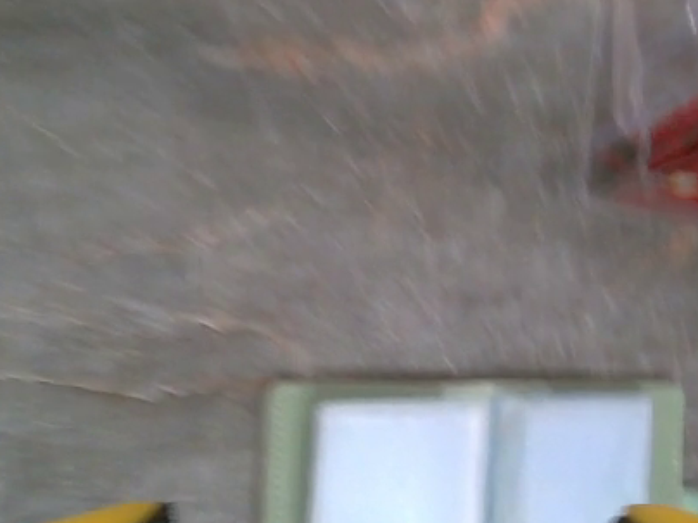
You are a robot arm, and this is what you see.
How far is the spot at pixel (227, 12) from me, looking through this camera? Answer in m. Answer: 0.209 m.
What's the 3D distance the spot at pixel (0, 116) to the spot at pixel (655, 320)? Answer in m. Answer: 0.230 m.
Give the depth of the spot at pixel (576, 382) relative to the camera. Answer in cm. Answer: 24.3 cm.
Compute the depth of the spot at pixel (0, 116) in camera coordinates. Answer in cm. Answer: 19.0 cm.
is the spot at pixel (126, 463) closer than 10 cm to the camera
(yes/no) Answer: No.
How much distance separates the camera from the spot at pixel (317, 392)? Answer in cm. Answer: 21.4 cm.
